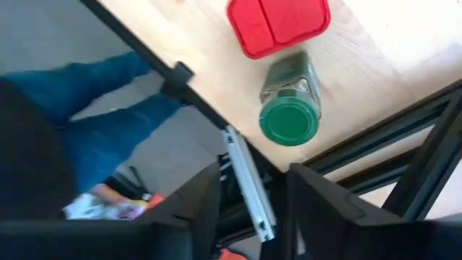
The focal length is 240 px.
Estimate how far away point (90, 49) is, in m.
1.296
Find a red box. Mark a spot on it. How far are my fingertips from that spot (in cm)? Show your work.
Where the fingertips would meet: at (254, 171), depth: about 10.9 cm
Red box: at (278, 26), depth: about 16.2 cm
Forward = object depth - fingertip depth = 16.2 - 10.9 = 5.3 cm
Right of the fingertips: about 2.2 cm
Down from the fingertips: about -9.2 cm
Straight-line distance = sqrt(forward^2 + right^2 + down^2) = sqrt(5.3^2 + 2.2^2 + (-9.2)^2) = 10.8 cm
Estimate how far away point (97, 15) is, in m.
0.282
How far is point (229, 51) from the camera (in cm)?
26.4
